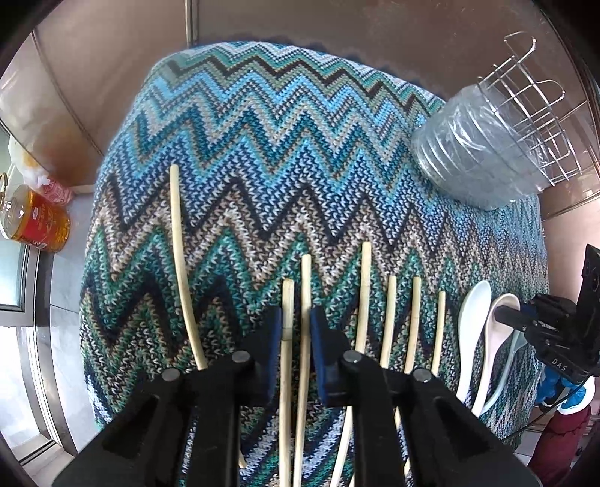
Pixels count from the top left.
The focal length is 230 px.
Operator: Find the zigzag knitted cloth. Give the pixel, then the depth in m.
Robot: (263,169), 0.138 meters
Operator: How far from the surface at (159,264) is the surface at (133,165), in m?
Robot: 0.067
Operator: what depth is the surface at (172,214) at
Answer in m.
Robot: 0.114
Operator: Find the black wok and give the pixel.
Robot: No black wok in view.
